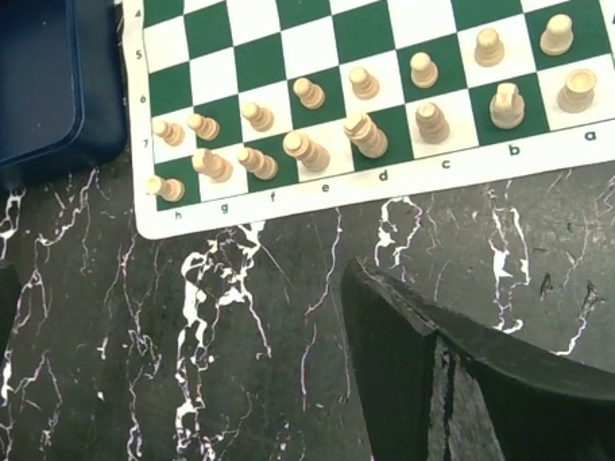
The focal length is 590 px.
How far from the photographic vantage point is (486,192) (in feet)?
1.176

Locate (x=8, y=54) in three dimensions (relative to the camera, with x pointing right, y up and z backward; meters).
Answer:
(-0.272, 0.161, -0.491)

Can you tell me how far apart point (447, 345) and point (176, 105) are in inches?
14.69

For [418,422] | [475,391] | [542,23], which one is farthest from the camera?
[542,23]

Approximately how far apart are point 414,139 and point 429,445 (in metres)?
0.292

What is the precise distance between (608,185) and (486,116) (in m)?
0.073

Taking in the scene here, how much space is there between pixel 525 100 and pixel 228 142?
18.8 centimetres

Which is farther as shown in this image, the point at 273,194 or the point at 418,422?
the point at 273,194

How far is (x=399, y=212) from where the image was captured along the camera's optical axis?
14.67 inches

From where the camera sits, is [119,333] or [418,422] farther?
[119,333]

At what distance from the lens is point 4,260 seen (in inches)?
18.45

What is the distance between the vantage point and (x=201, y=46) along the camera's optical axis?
1.404 feet

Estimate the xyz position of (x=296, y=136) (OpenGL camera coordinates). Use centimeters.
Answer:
(-0.8, 5.9, -36.9)

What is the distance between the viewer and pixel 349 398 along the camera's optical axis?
37.1cm

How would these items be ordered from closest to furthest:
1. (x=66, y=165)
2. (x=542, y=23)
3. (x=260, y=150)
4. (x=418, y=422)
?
(x=418, y=422)
(x=542, y=23)
(x=260, y=150)
(x=66, y=165)

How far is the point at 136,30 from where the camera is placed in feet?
1.469

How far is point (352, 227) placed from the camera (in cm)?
38.0

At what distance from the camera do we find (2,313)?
132mm

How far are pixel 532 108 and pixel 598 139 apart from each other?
37 mm

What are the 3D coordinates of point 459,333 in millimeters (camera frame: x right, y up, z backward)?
(24, -16, -100)

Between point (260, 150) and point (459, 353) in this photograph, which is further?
point (260, 150)

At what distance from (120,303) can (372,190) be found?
204 mm

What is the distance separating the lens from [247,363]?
1.286 ft
